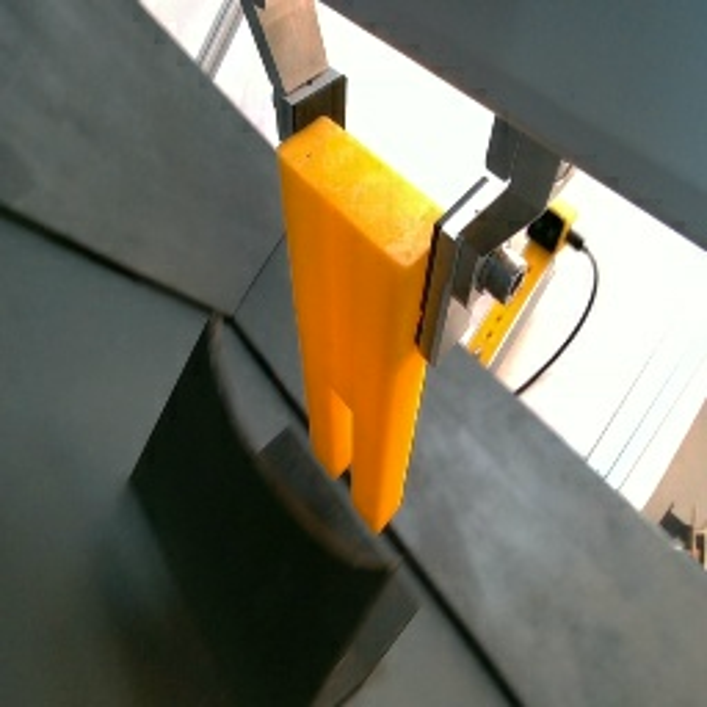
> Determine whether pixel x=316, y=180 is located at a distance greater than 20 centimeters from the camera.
no
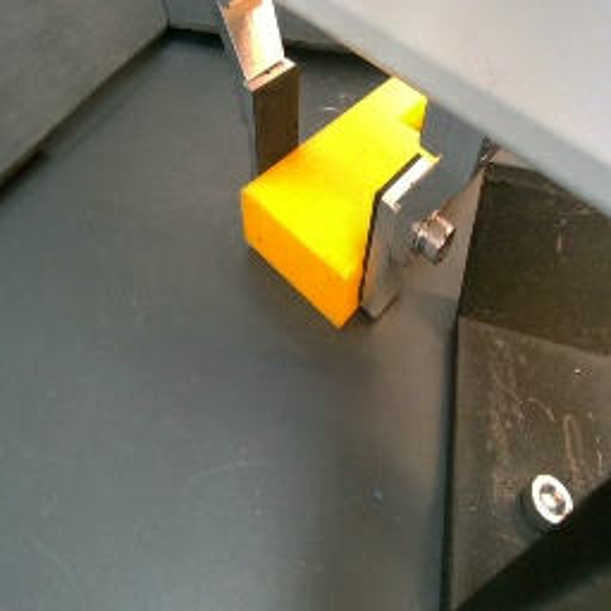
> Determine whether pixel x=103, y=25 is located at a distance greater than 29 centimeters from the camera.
no
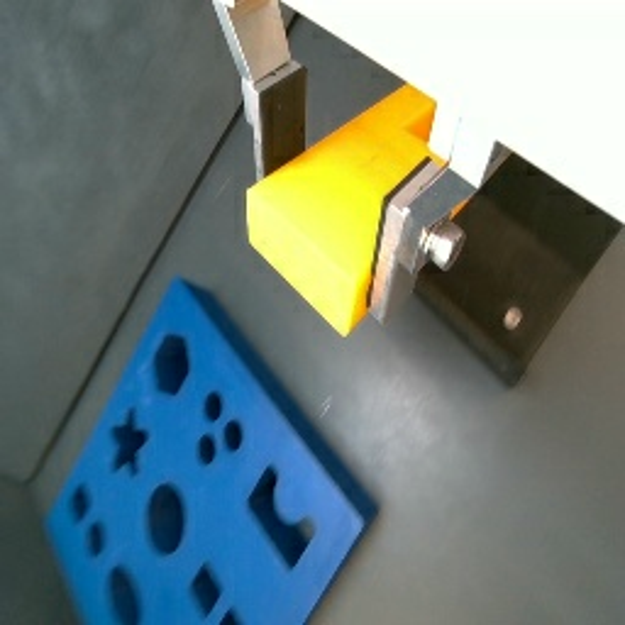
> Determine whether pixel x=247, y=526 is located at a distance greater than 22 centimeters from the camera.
yes
